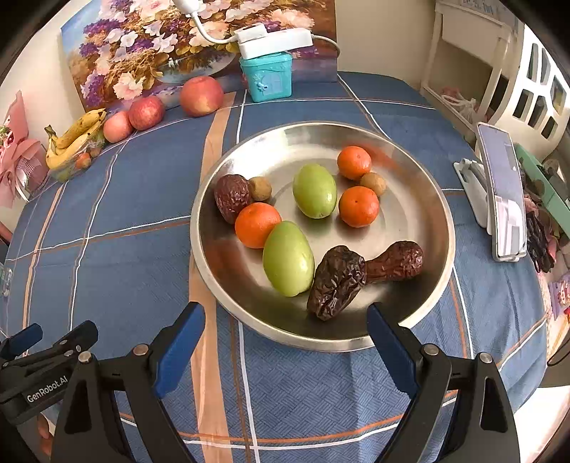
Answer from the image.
- If a gripper is opened to exactly fit the green fruit at x=288, y=254 and then used on the metal bowl at x=414, y=209, would the opening be too wide or too narrow? Answer in JSON.
- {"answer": "too narrow"}
- Is the strip of image to the left of the wrinkled brown dried fruit at x=400, y=263 wider than the strip to its right? Answer in JSON.
- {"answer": "yes"}
- If tape were laid horizontally from the left edge of the picture, which would it reach only using more tape, the wrinkled brown dried fruit at x=400, y=263 or the green fruit at x=288, y=254? Answer in JSON.
- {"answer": "the wrinkled brown dried fruit"}
- Suppose the lens faces north horizontally: is the metal bowl at x=414, y=209 more to the west or east of the image centre? Answer in JSON.
- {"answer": "east"}
